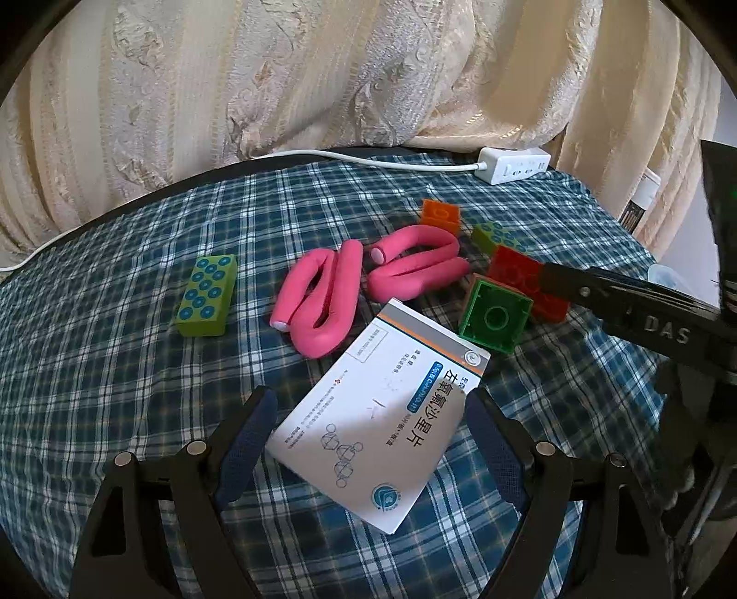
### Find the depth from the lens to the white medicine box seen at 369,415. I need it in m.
0.113

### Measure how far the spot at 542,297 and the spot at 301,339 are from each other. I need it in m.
0.155

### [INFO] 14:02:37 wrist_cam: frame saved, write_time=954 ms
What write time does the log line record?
The log line records a write time of 954 ms.

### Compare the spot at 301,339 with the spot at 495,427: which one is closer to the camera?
spot at 495,427

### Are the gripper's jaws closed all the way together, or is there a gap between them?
There is a gap between the jaws.

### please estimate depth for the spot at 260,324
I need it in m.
0.164

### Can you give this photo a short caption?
Gripper over a box on a plaid-covered table

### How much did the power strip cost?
The photo can't tell me that.

